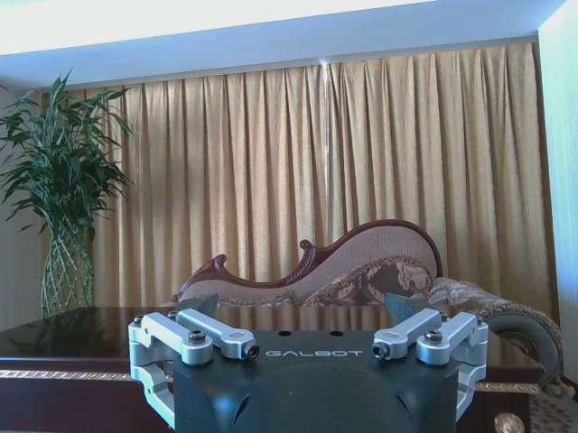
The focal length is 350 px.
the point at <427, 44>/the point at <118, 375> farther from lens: the point at <427, 44>
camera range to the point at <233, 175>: 9.5 feet
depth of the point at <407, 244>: 6.9 feet
